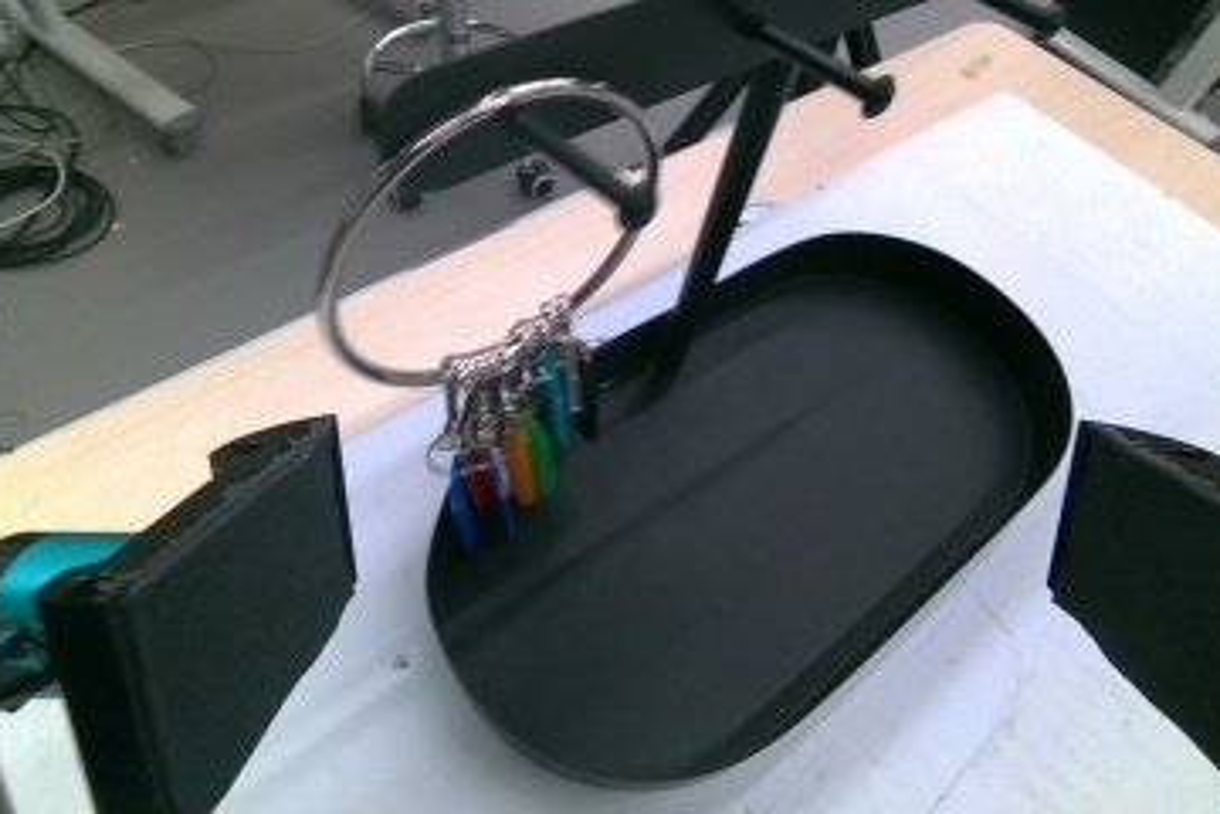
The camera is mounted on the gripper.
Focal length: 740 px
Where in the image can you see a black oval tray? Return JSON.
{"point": [926, 561]}
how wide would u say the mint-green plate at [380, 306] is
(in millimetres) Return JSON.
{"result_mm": null}
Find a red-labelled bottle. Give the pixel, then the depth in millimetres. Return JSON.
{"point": null, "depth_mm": null}
